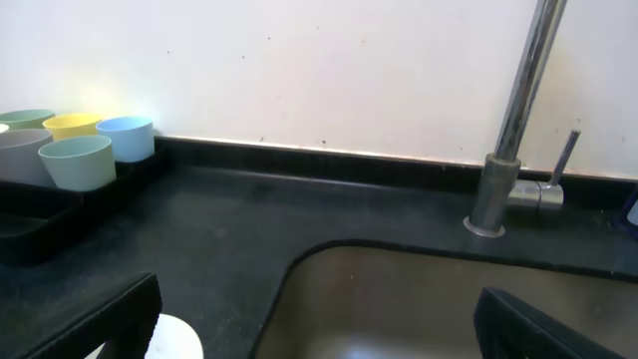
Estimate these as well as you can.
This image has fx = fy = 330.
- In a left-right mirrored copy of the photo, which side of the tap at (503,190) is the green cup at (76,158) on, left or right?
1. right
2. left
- 1.
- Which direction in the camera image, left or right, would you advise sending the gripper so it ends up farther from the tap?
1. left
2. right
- 1.
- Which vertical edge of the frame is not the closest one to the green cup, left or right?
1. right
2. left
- 1.
